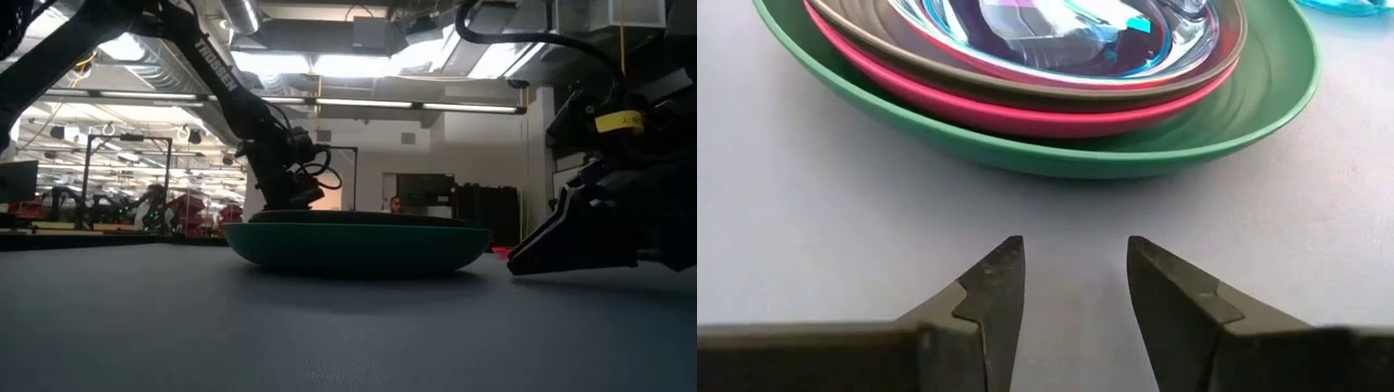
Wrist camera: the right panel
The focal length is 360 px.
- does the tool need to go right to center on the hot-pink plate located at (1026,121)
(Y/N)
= N.
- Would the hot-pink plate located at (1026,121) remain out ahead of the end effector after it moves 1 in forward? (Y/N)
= N.
